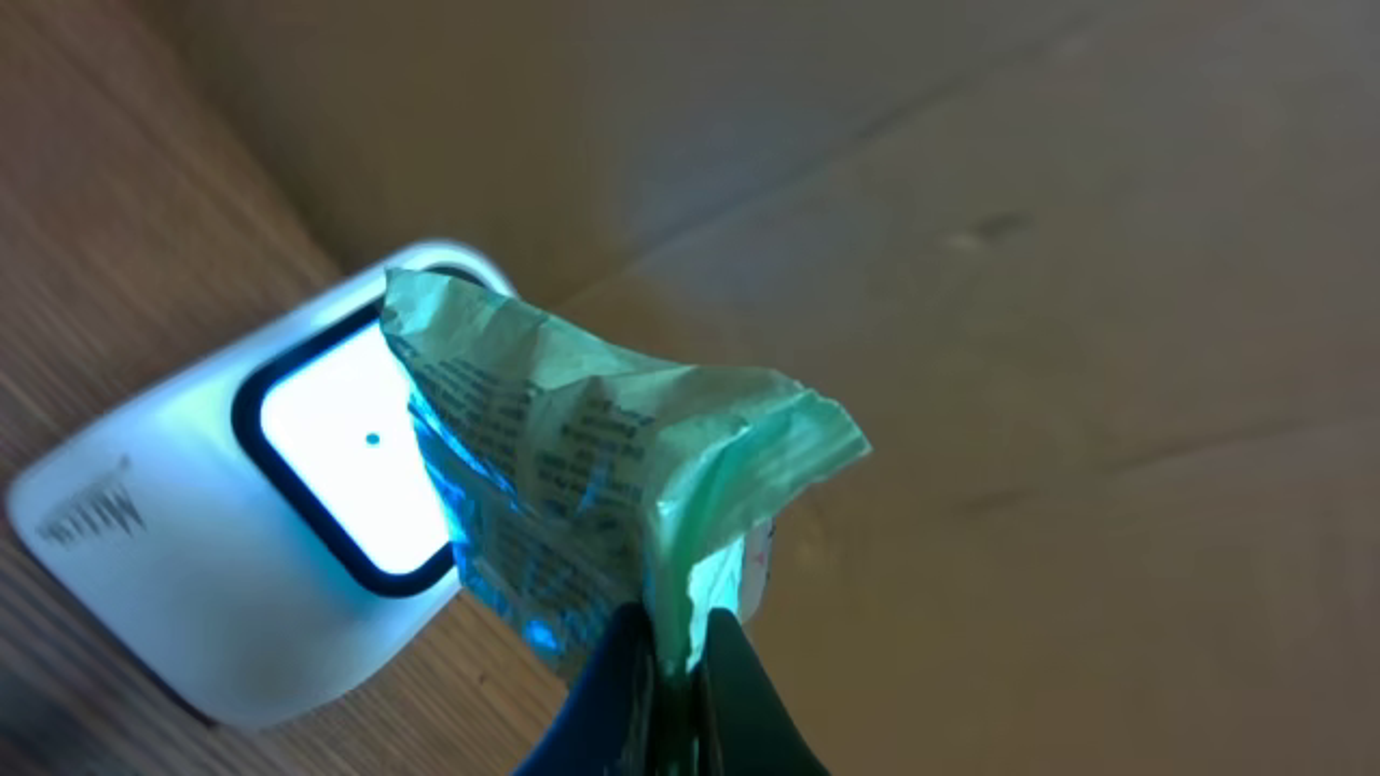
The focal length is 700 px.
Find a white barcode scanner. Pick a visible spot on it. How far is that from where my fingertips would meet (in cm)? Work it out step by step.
Where the fingertips would meet: pixel (682, 642), depth ~ 9.5 cm
White barcode scanner: pixel (227, 516), depth ~ 16.1 cm
Forward = object depth - fingertip depth = 16.1 - 9.5 = 6.6 cm
Right of the fingertips ~ -10.6 cm
Down from the fingertips ~ -0.4 cm
Distance = sqrt(forward**2 + right**2 + down**2) = sqrt(6.6**2 + (-10.6)**2 + (-0.4)**2) = 12.5 cm
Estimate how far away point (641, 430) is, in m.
0.09
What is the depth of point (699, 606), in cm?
8.6
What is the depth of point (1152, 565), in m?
0.25
